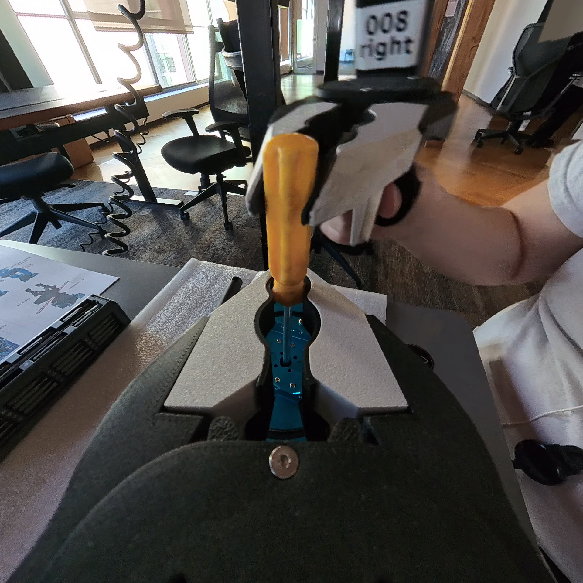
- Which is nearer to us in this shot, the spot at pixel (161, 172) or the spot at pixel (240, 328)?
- The spot at pixel (240, 328) is closer.
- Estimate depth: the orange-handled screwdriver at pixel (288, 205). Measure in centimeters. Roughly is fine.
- Depth: 8 centimetres.
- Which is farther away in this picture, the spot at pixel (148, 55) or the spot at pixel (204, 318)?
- The spot at pixel (148, 55) is farther.
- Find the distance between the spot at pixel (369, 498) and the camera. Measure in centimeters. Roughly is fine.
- It's 5 centimetres away.
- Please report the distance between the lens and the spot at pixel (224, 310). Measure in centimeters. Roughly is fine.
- Roughly 10 centimetres.
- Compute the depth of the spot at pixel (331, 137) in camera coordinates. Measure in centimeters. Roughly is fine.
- It's 13 centimetres away.
